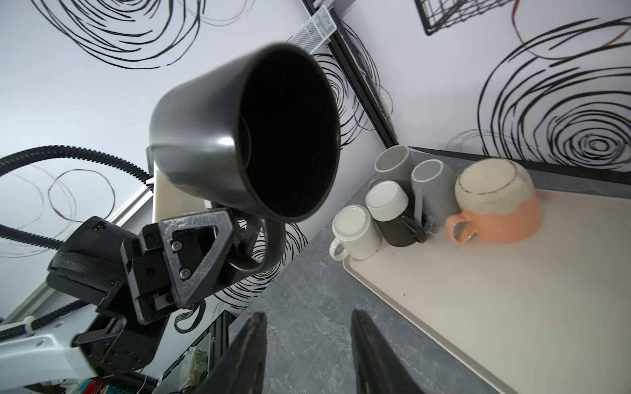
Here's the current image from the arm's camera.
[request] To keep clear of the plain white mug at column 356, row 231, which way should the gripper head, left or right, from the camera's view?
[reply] left
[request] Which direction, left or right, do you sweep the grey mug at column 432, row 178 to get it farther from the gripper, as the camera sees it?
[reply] right
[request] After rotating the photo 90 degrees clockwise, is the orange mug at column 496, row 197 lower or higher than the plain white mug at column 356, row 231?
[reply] lower
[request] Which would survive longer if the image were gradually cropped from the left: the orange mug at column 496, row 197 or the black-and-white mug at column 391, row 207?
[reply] the orange mug
